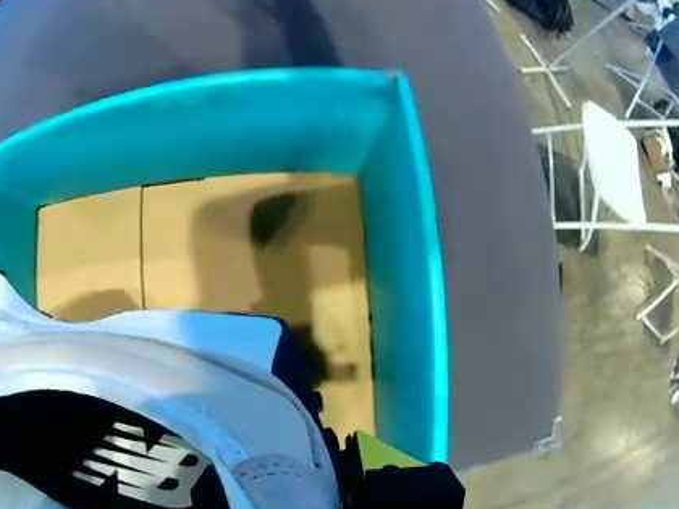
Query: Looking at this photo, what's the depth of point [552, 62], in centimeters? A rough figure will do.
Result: 146 centimeters
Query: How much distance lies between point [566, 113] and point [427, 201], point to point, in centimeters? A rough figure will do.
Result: 183 centimeters
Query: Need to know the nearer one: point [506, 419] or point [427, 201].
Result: Point [427, 201]
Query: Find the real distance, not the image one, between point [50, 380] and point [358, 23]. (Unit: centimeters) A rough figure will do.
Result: 45 centimeters
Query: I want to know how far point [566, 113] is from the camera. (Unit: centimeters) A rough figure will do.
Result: 140 centimeters
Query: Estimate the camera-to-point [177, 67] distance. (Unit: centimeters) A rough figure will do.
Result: 32 centimeters
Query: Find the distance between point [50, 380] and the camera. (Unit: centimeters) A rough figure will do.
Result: 7 centimeters
